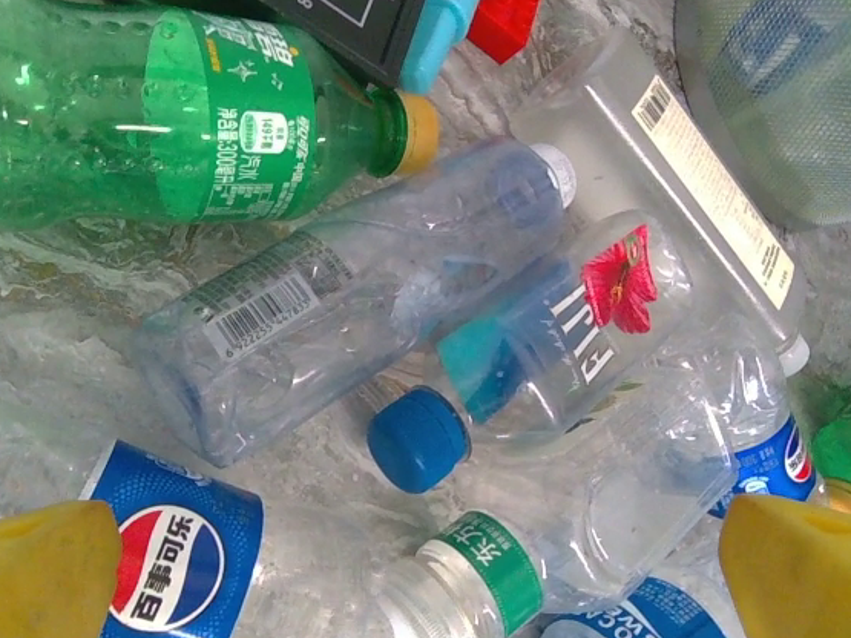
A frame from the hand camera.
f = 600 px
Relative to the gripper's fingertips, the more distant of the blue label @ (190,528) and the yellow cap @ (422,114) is the yellow cap.
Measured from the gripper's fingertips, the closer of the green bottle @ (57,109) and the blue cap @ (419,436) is the blue cap.
